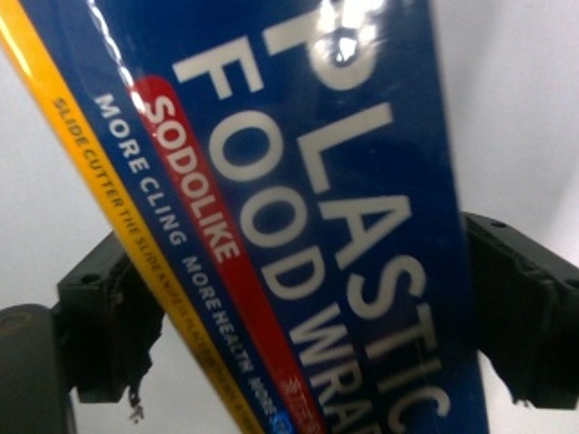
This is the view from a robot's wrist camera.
1. How far is the box at column 294, row 181 from me, looking through this camera in cm? No need to be exact. Say it as you would aloud.
Six centimetres
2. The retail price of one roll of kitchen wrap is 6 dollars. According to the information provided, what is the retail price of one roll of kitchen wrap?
6 dollars
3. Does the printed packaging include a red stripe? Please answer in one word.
Yes
4. What depth would a depth sensor at the camera report for the surface at column 319, row 116 in cm? No need to be exact. Say it as you would aloud.
Six centimetres
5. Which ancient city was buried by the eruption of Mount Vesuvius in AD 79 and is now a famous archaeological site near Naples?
The city was Pompeii.
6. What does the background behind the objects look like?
The background is a plain, pale whitish surface.
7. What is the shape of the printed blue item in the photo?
Long and rectangular
